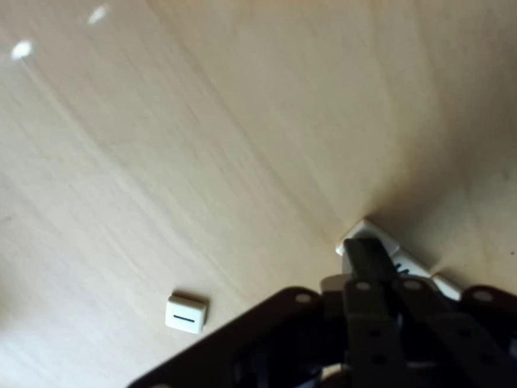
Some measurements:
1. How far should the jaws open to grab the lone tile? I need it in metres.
Roughly 0.018 m.
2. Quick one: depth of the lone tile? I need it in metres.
Roughly 0.206 m.
